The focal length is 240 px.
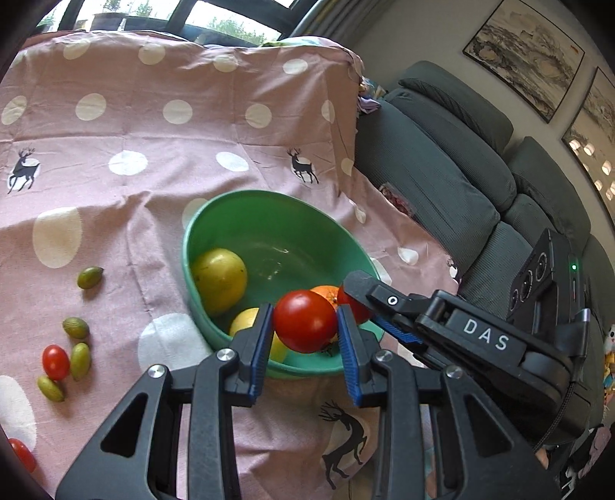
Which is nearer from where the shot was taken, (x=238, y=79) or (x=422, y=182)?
(x=238, y=79)

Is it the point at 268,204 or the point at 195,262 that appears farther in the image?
the point at 268,204

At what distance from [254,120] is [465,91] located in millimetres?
920

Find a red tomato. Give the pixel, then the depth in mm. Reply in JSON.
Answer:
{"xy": [305, 321], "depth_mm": 110}

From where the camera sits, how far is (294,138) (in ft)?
1.782

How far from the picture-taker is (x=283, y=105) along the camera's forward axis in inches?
20.32

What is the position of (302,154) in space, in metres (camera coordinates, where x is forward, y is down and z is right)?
(0.559, -0.245, -0.015)

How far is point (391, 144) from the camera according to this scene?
69.7 cm

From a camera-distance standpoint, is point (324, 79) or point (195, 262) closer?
point (195, 262)

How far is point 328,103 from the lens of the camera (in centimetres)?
53.5

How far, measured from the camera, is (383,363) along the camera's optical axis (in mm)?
74

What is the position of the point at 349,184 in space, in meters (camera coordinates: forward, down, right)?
(0.639, -0.189, 0.115)

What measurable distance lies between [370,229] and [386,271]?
0.488 feet

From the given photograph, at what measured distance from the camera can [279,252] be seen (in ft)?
0.983

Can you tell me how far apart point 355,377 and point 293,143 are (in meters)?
0.571

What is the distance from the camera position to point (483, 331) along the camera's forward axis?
2.56 inches

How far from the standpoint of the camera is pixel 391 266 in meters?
0.492

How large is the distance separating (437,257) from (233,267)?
590mm
